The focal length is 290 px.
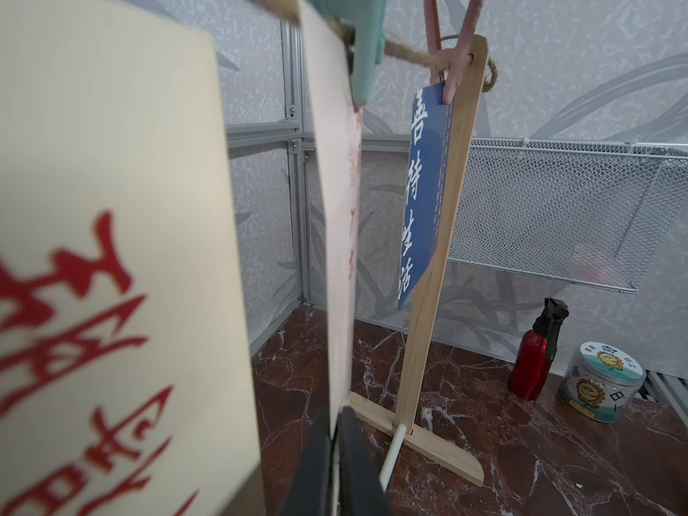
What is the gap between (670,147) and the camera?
1.361 ft

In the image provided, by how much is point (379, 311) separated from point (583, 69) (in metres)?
0.564

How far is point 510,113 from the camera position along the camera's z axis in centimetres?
50.0

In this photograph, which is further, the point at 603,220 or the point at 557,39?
the point at 603,220

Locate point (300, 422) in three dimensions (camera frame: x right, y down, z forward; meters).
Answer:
(-0.069, 0.243, 0.454)

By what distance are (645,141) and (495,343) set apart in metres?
0.415

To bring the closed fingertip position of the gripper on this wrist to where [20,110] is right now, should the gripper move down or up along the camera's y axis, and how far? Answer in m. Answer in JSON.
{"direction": "up", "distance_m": 0.067}

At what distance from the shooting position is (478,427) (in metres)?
0.460

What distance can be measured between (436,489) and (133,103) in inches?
18.95

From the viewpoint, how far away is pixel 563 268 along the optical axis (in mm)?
457

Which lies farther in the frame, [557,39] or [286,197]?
[286,197]

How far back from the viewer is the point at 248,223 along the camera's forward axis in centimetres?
55.8

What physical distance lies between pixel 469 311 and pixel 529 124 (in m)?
0.364

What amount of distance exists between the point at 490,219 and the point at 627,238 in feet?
0.632

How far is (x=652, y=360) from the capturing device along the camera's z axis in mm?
563

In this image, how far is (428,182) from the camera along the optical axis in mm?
203

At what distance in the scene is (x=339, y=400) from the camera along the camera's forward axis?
0.089m

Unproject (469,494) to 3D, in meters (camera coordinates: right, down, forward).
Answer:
(0.161, 0.286, 0.379)

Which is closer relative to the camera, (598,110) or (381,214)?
(598,110)

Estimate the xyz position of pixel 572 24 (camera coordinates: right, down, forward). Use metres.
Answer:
(0.335, -0.321, 0.435)

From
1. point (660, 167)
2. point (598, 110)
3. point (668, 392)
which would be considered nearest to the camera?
point (660, 167)

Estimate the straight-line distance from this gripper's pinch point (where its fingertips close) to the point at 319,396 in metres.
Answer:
0.438

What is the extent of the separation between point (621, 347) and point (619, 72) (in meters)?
0.457

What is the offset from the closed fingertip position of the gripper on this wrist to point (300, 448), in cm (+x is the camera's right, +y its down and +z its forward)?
(-6.1, 20.9, 32.4)

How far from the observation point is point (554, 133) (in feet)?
1.606

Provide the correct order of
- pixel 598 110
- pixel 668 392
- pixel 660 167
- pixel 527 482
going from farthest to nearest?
pixel 668 392 → pixel 598 110 → pixel 660 167 → pixel 527 482

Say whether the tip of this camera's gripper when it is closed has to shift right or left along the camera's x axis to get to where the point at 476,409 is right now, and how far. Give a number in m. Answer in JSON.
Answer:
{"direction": "right", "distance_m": 0.222}
